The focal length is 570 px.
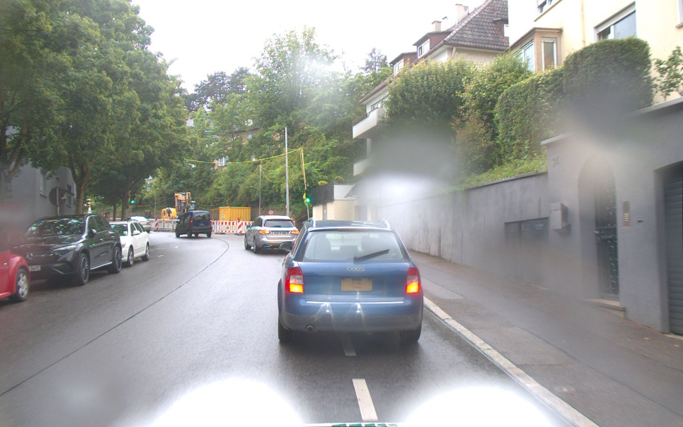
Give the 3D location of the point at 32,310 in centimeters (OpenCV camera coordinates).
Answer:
(-542, 166, 991)

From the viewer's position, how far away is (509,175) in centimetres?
1328

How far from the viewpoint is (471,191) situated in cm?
1519

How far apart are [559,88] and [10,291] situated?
11599 millimetres

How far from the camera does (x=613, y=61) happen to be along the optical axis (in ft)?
35.5

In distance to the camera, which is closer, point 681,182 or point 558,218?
point 681,182

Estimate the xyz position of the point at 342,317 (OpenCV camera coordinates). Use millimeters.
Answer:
(-45, 1055, 5899)

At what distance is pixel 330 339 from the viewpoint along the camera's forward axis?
5.87 metres

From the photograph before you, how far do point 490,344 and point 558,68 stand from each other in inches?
315

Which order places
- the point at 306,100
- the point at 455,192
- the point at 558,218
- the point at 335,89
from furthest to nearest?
1. the point at 306,100
2. the point at 335,89
3. the point at 455,192
4. the point at 558,218

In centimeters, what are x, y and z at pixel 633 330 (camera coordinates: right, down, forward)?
(357, 144, 718)

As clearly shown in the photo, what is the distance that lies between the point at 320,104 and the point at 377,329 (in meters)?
49.2

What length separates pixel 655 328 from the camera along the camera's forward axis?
7.28 meters

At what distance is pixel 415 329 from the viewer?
604 cm

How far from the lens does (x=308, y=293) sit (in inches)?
235

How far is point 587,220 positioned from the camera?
9260 millimetres

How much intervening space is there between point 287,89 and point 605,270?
5331 cm

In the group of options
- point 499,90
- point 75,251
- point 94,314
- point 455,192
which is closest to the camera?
point 94,314

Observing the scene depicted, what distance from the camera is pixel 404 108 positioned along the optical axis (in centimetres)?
2165

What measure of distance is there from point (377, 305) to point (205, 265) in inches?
465

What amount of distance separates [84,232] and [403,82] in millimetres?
12668

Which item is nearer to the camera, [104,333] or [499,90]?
[104,333]

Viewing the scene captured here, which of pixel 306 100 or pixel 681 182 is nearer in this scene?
pixel 681 182
